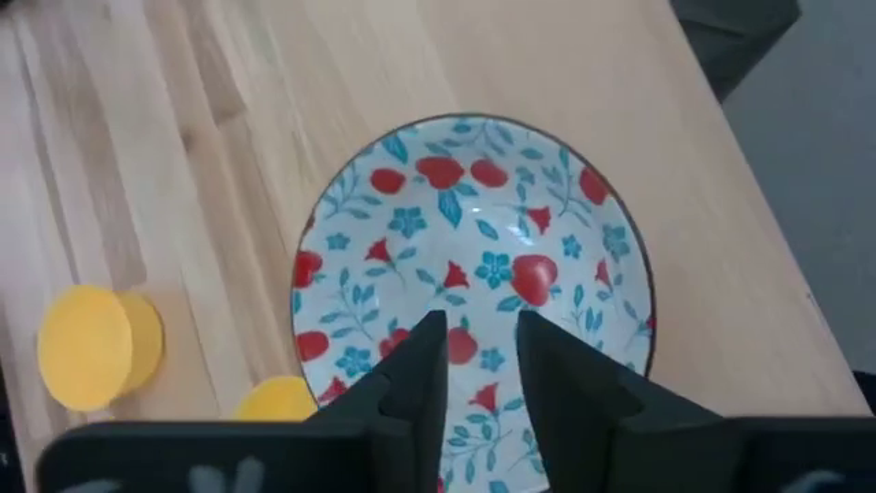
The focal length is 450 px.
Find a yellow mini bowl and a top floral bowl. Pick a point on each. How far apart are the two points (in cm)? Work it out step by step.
Yellow mini bowl: at (101, 337), depth ≈ 42.6 cm
Top floral bowl: at (472, 223), depth ≈ 18.1 cm
Offset in the image plane ≈ 35.4 cm
Depth offset = 42.6 - 18.1 = 24.5 cm
Total distance = sqrt(offset in the image plane^2 + depth offset^2) = sqrt(35.4^2 + 24.5^2) = 43.1 cm
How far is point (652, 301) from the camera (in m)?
0.123
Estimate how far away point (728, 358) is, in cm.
18.7
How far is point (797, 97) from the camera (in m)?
1.087
